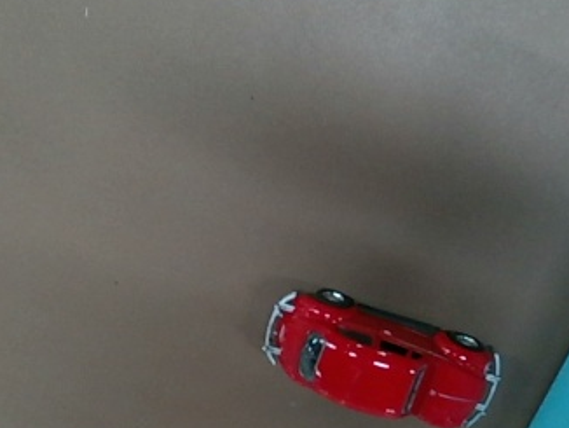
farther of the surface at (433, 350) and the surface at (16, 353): surface at (16, 353)
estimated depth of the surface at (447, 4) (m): 0.296
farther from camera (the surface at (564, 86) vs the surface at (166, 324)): surface at (166, 324)
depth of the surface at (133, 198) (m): 0.335
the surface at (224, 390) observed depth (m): 0.352
